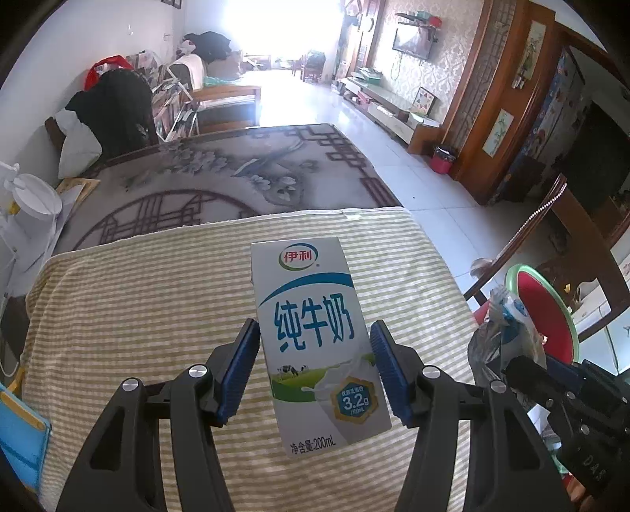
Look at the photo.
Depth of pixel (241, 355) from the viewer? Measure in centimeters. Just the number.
9.0
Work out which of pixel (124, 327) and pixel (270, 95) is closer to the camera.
pixel (124, 327)
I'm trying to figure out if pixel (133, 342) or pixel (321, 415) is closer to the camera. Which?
pixel (321, 415)
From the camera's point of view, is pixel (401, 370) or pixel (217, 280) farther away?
pixel (217, 280)
